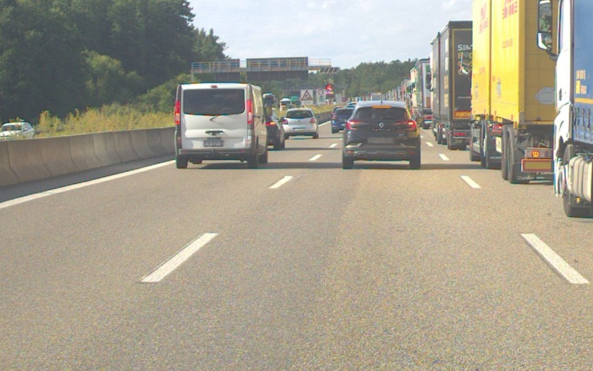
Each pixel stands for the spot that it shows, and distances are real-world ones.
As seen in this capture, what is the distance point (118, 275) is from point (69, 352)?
5.07 metres

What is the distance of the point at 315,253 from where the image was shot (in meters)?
19.6

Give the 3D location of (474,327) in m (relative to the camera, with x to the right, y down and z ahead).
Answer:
(1.20, 0.95, 13.34)

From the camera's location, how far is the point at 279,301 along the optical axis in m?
15.1

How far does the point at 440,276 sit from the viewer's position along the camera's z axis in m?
17.2

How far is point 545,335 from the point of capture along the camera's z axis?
506 inches

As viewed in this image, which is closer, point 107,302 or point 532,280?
point 107,302

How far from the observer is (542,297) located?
15051 mm

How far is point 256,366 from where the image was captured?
1127 cm

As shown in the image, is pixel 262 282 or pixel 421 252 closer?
pixel 262 282

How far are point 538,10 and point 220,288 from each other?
17.9 metres

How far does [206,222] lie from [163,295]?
913 centimetres

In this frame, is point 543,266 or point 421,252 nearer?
point 543,266

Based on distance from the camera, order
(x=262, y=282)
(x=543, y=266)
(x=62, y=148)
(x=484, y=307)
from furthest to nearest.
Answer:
1. (x=62, y=148)
2. (x=543, y=266)
3. (x=262, y=282)
4. (x=484, y=307)

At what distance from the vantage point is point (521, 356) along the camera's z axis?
38.7 ft

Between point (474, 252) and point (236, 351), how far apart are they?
7.86 meters

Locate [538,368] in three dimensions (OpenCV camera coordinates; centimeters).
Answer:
(138, 104, 1127)

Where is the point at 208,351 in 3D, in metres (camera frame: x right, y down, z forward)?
(-0.53, 1.00, 12.07)

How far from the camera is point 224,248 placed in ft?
66.3

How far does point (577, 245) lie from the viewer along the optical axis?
20.4 metres

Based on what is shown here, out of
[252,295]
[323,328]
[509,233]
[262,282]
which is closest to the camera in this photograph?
[323,328]

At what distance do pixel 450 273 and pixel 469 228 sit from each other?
604cm

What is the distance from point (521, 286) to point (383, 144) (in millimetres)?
27070
